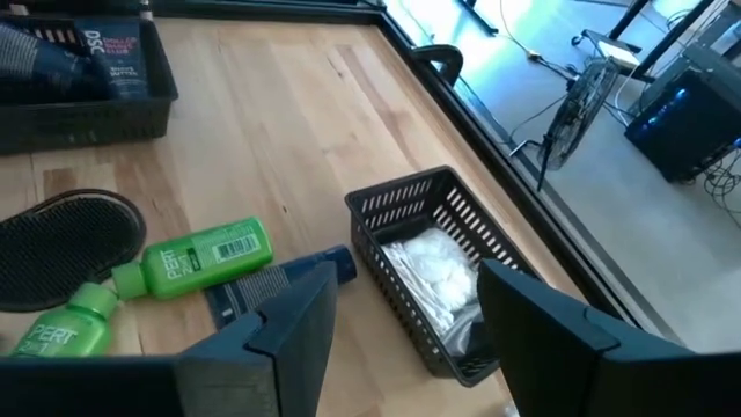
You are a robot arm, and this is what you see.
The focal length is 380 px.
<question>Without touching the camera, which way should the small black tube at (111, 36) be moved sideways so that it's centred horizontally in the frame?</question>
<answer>Right</answer>
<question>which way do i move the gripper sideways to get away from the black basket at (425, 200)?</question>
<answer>Left</answer>
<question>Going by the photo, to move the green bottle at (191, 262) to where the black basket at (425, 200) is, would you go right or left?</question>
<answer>Right</answer>
